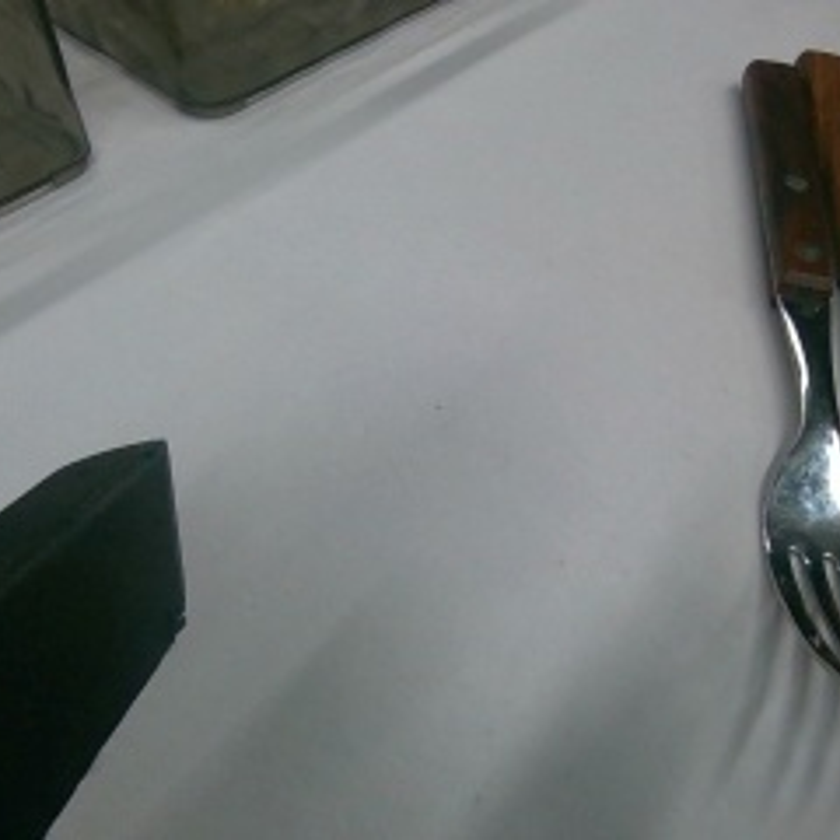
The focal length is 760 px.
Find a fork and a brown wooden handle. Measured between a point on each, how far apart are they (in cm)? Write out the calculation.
Fork: pixel (820, 533), depth: about 14.3 cm
Brown wooden handle: pixel (778, 113), depth: about 21.4 cm
Offset across the image: about 11.0 cm
Depth offset = 21.4 - 14.3 = 7.1 cm
Total distance = sqrt(offset across the image^2 + depth offset^2) = sqrt(11.0^2 + 7.1^2) = 13.1 cm
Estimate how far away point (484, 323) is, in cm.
17.1
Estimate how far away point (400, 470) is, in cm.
14.6
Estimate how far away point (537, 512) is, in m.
0.144
